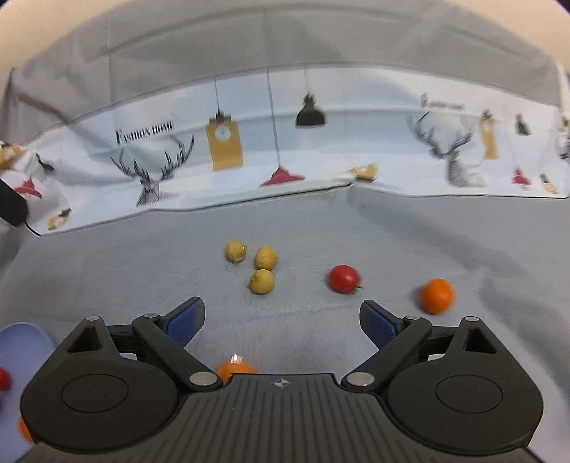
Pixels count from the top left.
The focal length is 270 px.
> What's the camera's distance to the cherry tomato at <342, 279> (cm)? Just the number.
27.1
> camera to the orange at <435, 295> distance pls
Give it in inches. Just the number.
9.3
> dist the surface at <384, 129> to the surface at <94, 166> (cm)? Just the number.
60.0
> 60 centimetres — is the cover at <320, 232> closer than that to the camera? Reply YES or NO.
YES
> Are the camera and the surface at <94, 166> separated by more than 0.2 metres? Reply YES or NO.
YES
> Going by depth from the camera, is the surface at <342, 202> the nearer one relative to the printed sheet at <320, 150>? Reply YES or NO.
YES
